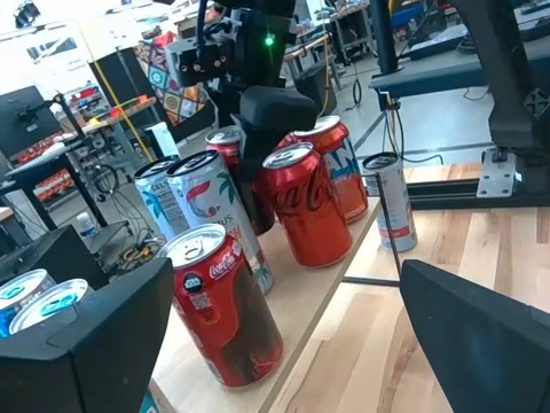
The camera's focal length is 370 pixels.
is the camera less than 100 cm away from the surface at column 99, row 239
No.
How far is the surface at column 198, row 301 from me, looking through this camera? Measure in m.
0.250 m.
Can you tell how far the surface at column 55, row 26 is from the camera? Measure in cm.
470.5 cm.
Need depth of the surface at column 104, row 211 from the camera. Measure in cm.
387.4 cm.
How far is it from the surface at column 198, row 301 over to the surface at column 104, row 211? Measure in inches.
158.9 in.
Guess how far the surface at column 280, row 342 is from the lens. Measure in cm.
30.8 cm.
